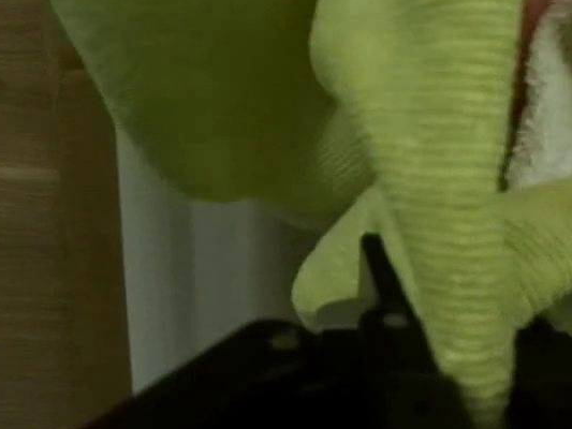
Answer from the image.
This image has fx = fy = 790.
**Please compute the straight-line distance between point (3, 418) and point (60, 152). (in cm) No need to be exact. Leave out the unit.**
27

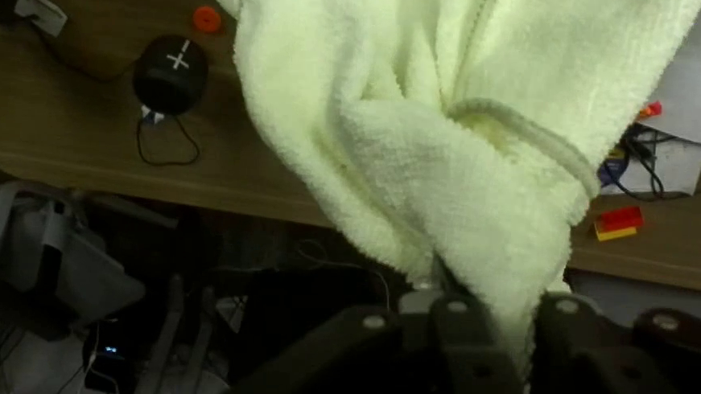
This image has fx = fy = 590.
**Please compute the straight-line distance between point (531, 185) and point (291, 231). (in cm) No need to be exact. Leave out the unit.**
225

